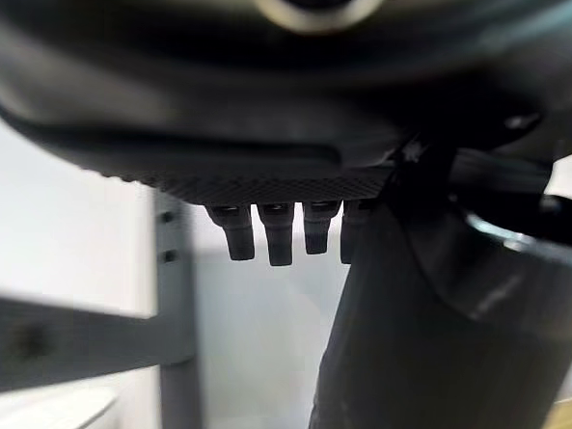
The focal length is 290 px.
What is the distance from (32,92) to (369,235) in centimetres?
6.7

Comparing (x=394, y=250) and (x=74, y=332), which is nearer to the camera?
(x=394, y=250)

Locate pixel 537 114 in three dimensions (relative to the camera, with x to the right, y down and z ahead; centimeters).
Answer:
(4.6, -1.8, 5.1)

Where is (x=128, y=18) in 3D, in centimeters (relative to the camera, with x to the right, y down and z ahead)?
(-2.2, -2.7, 4.3)

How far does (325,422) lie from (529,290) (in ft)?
0.20

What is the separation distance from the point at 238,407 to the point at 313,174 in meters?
0.18

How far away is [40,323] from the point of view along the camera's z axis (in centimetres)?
7.4

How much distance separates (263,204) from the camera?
89 mm

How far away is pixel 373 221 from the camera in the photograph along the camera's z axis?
6.6 centimetres

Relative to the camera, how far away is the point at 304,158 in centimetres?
6.2

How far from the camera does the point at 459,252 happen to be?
0.05 metres

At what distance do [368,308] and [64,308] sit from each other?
8.3cm

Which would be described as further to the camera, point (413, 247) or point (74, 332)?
point (74, 332)

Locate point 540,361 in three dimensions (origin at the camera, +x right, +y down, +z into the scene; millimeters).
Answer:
(46, 27, 49)

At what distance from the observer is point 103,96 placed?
52 mm

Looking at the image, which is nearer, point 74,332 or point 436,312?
point 436,312

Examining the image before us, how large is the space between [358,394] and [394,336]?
0.062 ft

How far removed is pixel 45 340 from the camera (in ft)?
0.25

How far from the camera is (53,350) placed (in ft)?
0.27

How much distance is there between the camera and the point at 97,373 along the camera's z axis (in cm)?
9.9

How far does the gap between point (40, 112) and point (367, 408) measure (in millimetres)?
87
